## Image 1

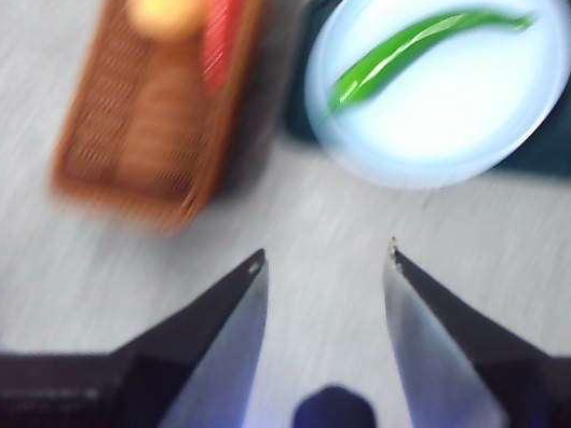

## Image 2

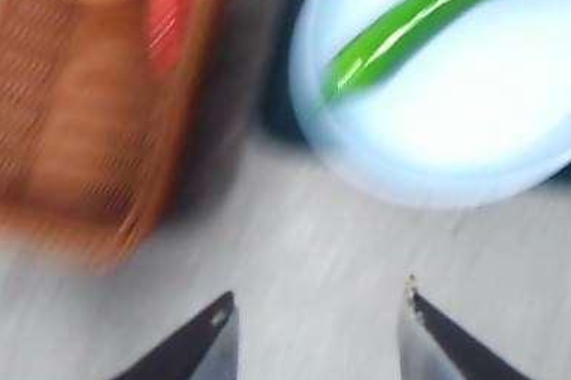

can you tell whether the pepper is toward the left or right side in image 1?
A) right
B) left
A)
